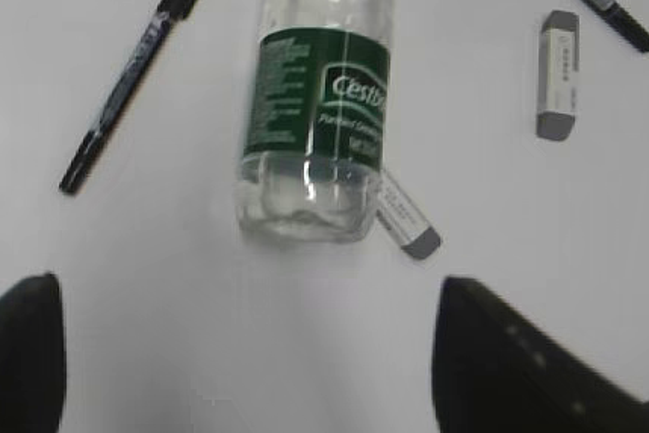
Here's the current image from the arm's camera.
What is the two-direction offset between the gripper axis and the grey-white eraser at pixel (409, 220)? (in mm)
Right by 77 millimeters; down by 85 millimeters
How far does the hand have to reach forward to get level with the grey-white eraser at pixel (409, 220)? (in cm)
20.6 centimeters
